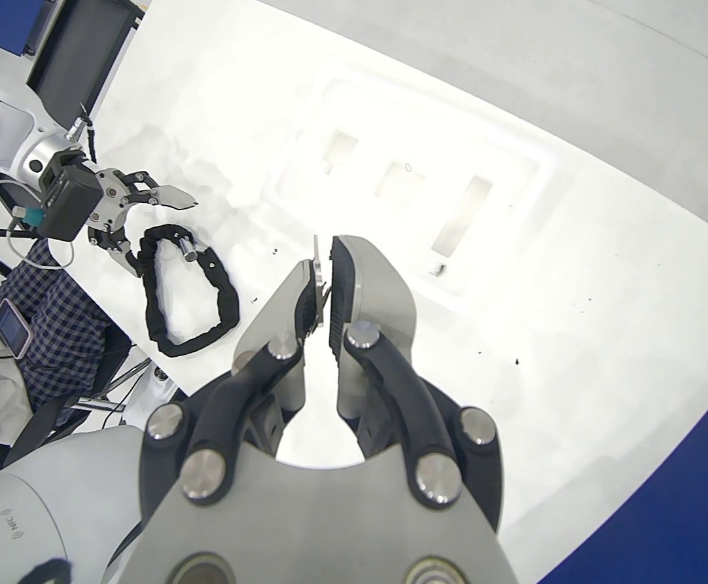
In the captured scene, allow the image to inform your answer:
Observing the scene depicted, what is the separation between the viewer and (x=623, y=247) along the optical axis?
0.353 metres

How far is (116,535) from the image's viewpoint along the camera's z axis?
0.408 metres

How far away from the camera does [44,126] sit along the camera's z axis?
0.299 m

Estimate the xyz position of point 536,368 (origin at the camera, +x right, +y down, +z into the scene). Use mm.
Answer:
(218, 93, 390)

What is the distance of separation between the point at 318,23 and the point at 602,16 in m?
0.884

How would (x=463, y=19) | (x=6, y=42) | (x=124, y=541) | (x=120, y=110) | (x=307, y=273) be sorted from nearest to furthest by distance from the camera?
1. (x=307, y=273)
2. (x=124, y=541)
3. (x=120, y=110)
4. (x=463, y=19)
5. (x=6, y=42)

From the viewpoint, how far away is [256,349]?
0.289 feet

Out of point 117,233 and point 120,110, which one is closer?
point 117,233

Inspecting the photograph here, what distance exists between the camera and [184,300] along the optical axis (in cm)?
50.6

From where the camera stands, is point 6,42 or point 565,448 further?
point 6,42

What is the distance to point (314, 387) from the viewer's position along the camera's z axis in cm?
46.5

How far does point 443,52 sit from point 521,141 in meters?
0.823

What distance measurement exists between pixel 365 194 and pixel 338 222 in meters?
0.049

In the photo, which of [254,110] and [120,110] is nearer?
[254,110]

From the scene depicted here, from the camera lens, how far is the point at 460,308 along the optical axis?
37.2 centimetres

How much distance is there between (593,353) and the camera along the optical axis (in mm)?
374

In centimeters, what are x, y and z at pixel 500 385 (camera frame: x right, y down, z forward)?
(18.0, 11.6, 40.2)

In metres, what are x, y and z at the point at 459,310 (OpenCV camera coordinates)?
(0.121, 0.022, 0.373)

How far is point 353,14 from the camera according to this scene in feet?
3.153

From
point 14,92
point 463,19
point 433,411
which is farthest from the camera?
point 463,19

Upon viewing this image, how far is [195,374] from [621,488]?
23.77 inches

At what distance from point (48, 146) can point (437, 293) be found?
1.555 feet

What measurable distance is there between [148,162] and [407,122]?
1.460 feet
